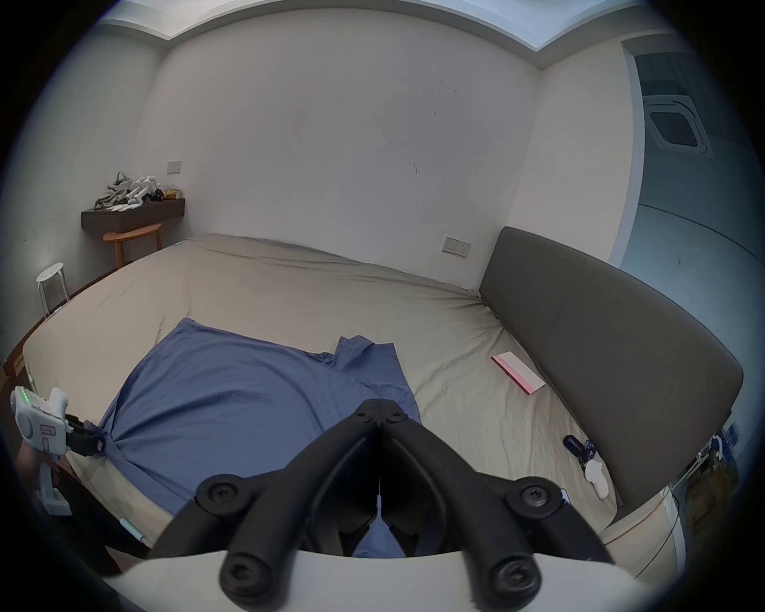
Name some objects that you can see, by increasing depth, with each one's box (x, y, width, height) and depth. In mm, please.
1. pink and white box: [491, 352, 54, 42]; 710 mm
2. white wall socket: [442, 237, 29, 21]; 1363 mm

